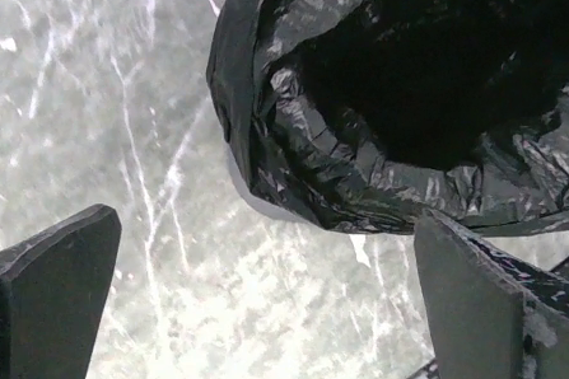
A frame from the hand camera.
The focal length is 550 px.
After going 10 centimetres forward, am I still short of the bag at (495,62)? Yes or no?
yes
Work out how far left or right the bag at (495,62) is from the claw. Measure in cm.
right: 16.5
